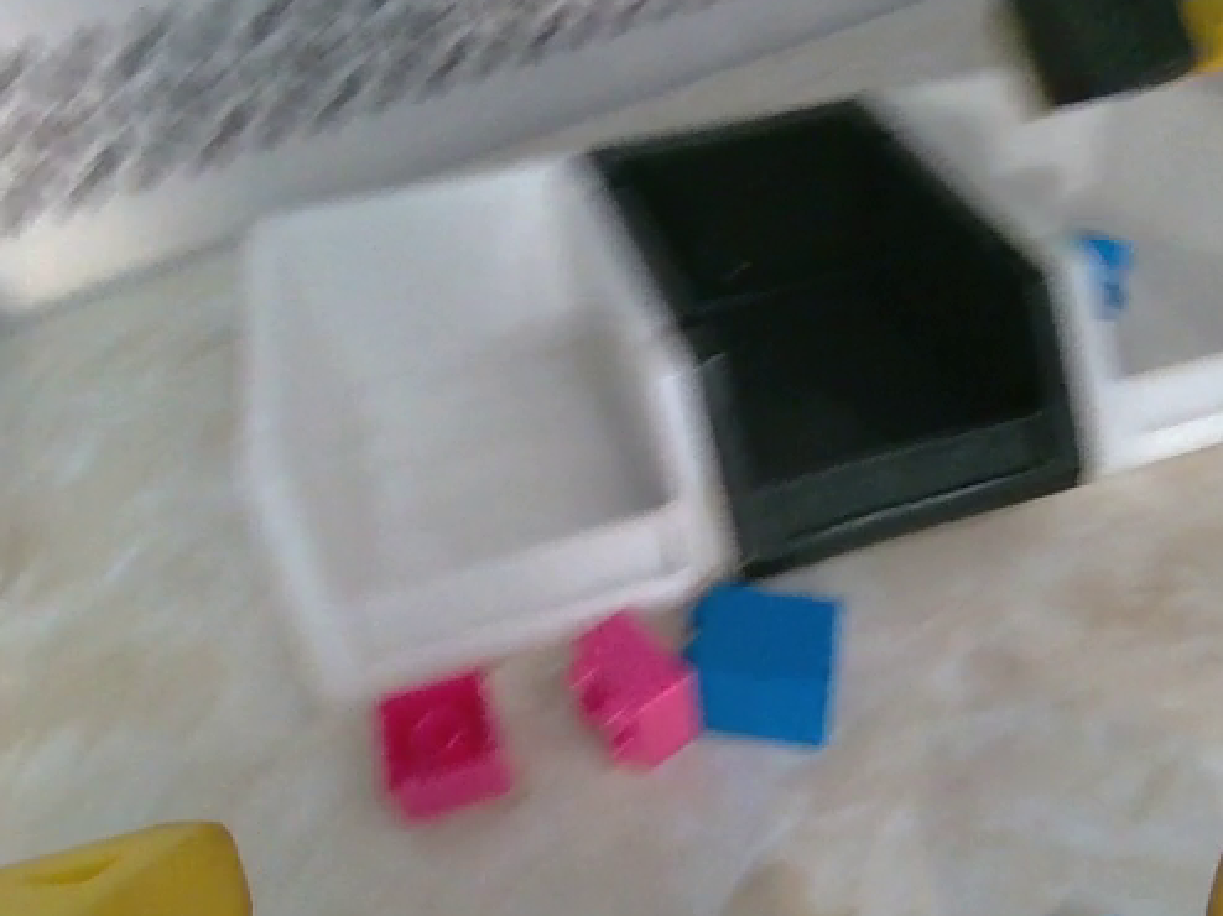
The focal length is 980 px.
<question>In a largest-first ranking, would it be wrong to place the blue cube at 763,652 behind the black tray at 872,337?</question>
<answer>no</answer>
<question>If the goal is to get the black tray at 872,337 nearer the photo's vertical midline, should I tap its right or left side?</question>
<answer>right</answer>
